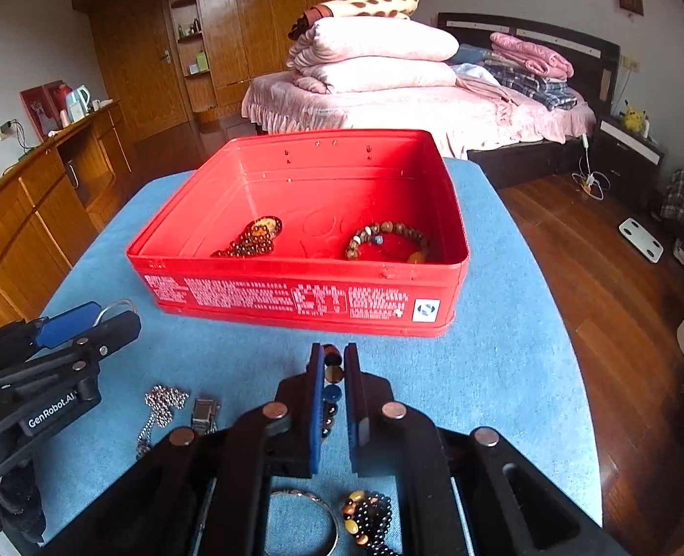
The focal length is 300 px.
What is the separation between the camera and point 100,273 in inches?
11.07

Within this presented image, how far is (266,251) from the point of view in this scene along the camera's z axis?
0.883 feet

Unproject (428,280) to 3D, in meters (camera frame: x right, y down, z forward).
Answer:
(0.047, 0.001, 0.159)

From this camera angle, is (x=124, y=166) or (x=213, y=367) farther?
(x=124, y=166)

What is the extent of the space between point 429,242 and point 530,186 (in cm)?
147.0

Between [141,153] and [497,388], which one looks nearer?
[497,388]

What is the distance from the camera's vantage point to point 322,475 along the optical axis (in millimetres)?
140

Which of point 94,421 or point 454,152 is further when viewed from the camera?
point 454,152

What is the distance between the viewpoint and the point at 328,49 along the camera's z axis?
0.82m

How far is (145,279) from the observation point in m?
0.20

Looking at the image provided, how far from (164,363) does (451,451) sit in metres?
0.21

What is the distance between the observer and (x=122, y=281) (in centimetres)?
26.8

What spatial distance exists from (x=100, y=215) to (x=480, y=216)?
1.61m

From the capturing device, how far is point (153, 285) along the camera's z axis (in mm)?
204

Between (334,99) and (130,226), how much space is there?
0.79m

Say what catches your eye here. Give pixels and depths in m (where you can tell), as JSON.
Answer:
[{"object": "red tin box", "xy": [284, 297], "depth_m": 0.187}, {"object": "blue table", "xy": [504, 351], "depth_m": 0.183}, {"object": "bed", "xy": [430, 102], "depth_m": 0.892}, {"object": "multicoloured bead bracelet", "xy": [333, 375]}]

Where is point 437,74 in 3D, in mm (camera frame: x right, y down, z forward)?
(414, -865, 1019)

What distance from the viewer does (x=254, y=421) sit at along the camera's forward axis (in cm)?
6.7
